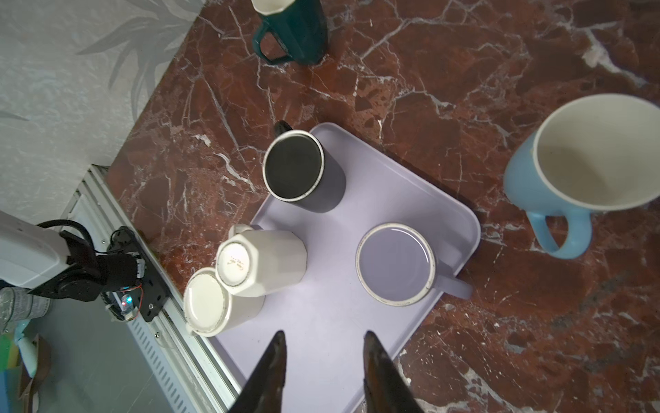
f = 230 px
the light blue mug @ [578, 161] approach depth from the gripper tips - 165 mm
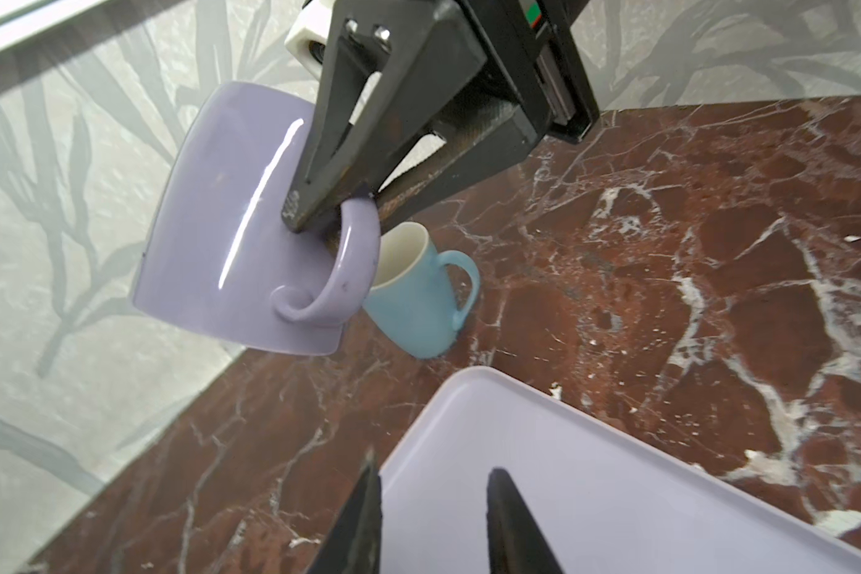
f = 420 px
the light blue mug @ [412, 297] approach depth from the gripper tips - 232 mm
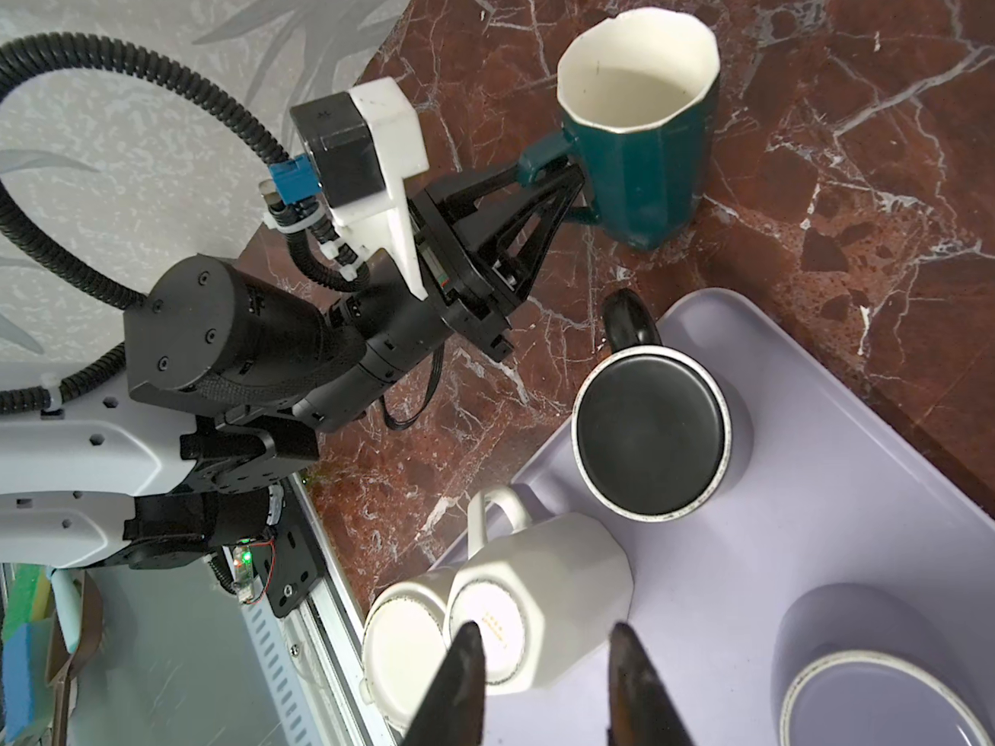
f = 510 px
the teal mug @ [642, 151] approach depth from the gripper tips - 212 mm
